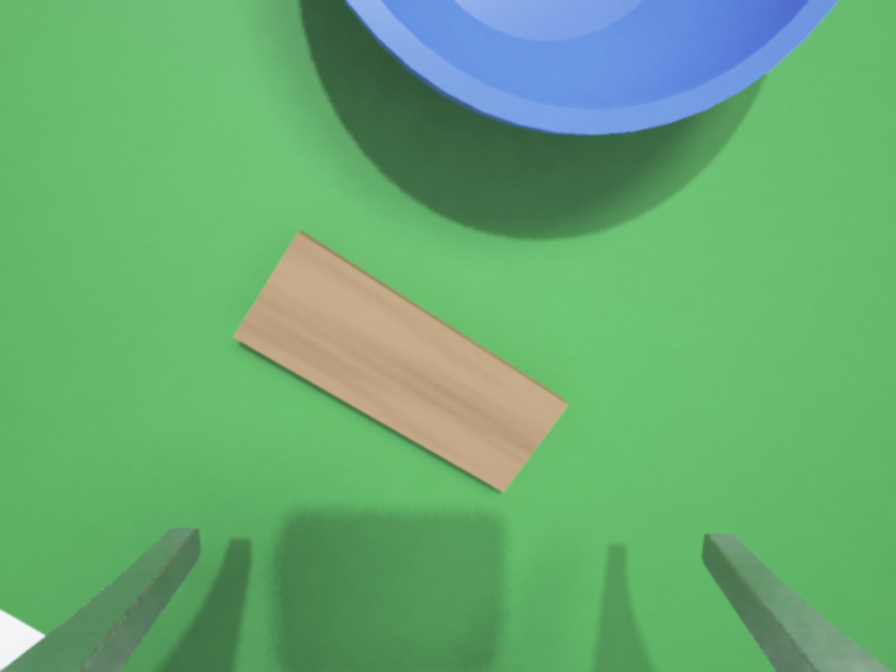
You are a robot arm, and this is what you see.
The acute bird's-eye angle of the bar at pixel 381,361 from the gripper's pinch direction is 34°.
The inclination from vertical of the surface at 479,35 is 50°.
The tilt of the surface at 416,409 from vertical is 90°.
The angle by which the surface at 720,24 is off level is 60°.
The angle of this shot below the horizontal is 74°.
